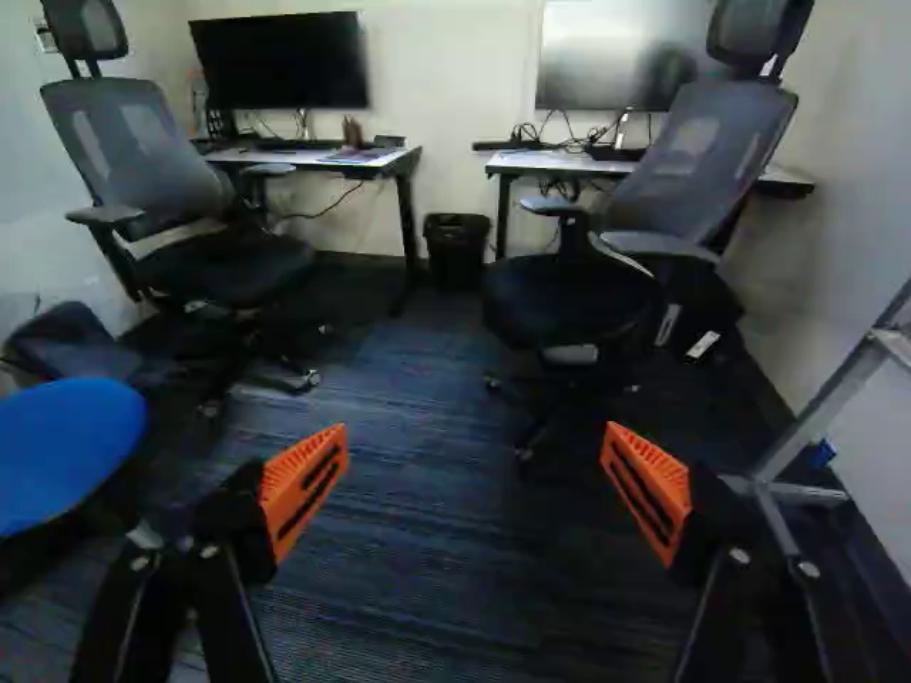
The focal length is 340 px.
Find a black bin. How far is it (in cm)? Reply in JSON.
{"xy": [457, 253], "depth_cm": 194.4}
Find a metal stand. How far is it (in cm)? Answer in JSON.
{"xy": [834, 400], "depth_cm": 74.8}
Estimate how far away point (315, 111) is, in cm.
178.8
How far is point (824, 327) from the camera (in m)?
1.126
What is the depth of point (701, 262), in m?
0.645
